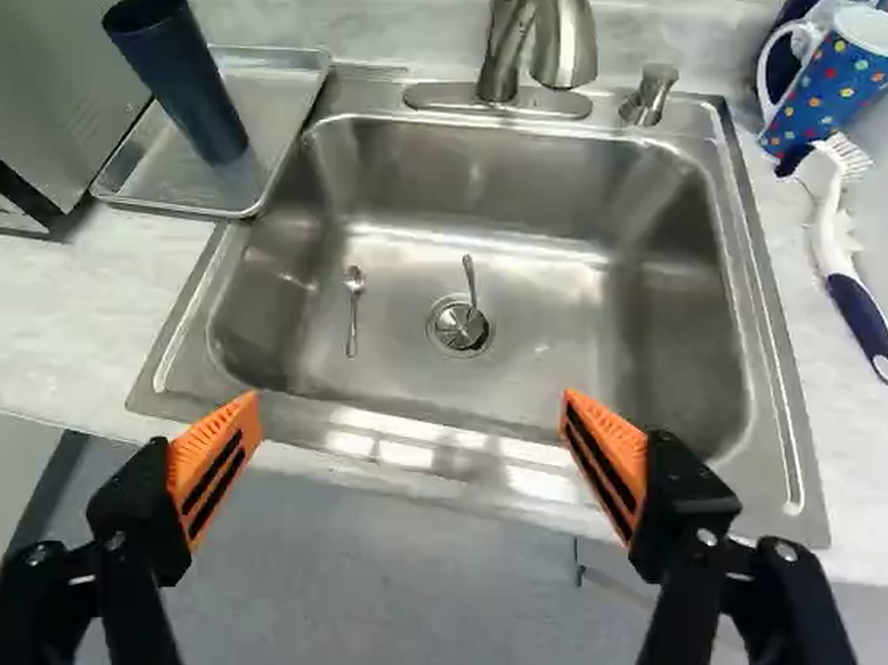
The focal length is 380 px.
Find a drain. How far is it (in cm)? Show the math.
Pixel: (458, 326)
Edge pixels: (433, 309), (485, 350)
Size in the image = √((485 − 433)² + (350 − 309)²) = 66 px
Physical size ≈ 11.0 cm
Depth = focal length × physical size / size in the image = 380 × 11.0 / 66 = 63.3 cm
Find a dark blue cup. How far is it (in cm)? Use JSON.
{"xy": [153, 27], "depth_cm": 35.9}
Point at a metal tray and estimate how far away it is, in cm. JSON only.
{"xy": [153, 171], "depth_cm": 51.2}
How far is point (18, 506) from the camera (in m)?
1.07
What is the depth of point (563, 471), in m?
0.33
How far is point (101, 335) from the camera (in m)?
0.41
